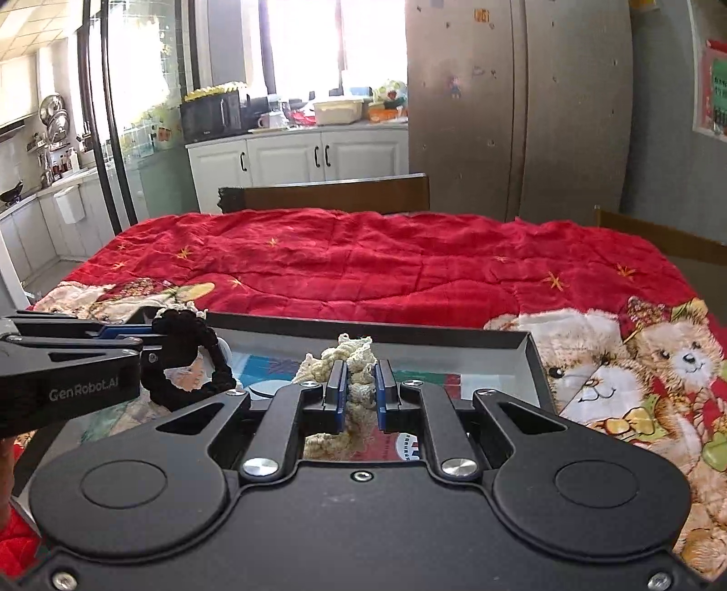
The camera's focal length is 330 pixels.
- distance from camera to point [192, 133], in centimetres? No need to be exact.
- 175cm
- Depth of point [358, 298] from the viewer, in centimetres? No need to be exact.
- 32cm
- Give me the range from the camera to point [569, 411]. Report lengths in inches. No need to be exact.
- 8in
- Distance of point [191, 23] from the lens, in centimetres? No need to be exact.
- 156cm
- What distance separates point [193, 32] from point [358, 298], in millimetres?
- 2439mm
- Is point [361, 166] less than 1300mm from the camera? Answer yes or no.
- No
